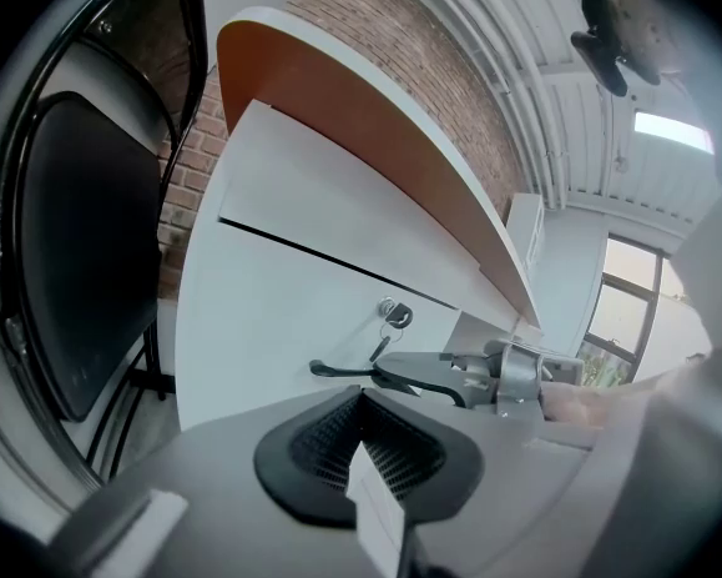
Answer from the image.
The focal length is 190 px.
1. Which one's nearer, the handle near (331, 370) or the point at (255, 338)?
It's the point at (255, 338).
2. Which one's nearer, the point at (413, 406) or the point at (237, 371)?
It's the point at (413, 406).
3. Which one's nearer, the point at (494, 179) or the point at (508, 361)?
It's the point at (508, 361).
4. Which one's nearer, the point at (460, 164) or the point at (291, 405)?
It's the point at (291, 405).
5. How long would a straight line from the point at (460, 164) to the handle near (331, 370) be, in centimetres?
19.4cm
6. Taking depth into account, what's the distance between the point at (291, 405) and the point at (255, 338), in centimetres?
Estimated: 7.5cm.
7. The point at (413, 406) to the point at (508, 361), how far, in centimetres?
My estimate is 9.1cm.
